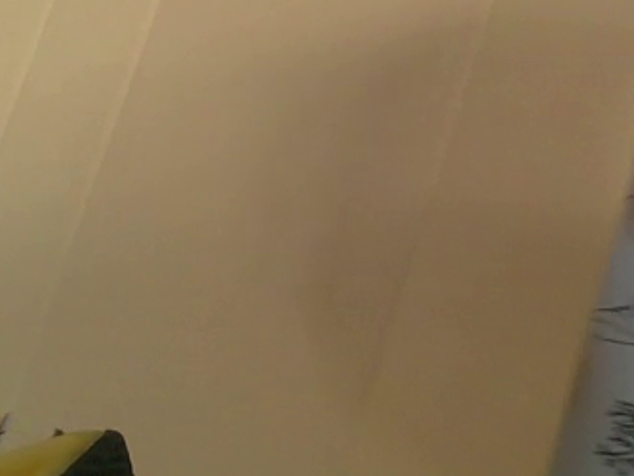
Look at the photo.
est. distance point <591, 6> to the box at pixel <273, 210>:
0.081 m
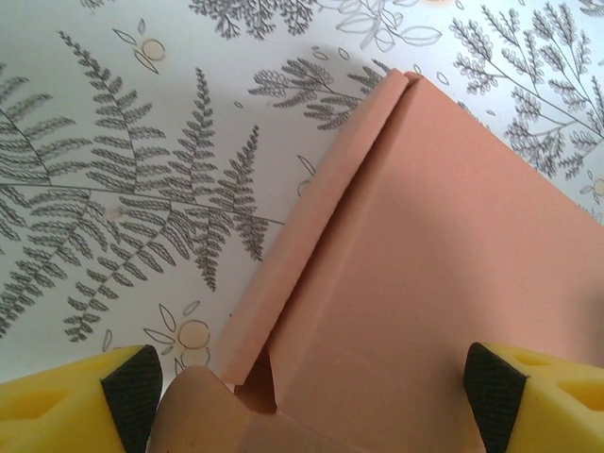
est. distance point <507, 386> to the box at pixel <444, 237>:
0.040 m
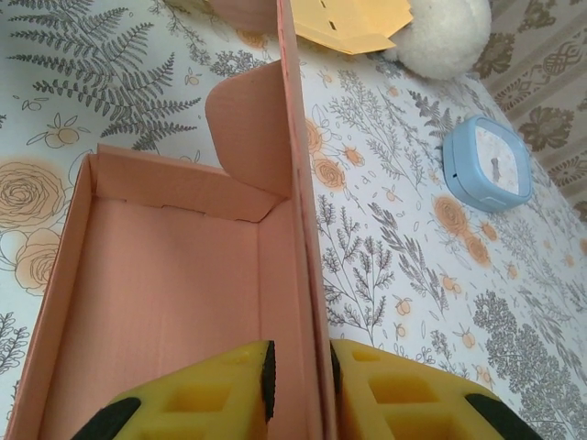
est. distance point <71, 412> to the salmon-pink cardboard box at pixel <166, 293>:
0.063 m
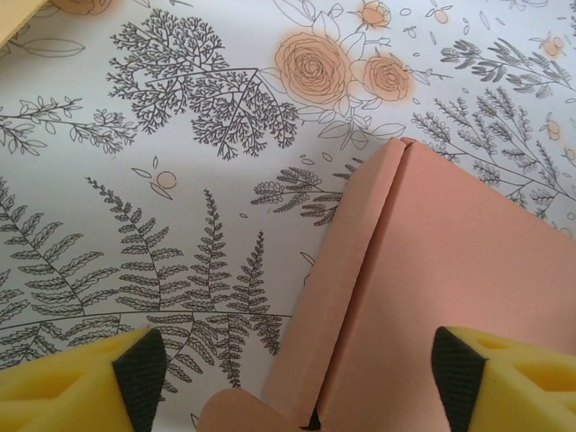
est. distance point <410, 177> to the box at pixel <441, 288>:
0.040 m
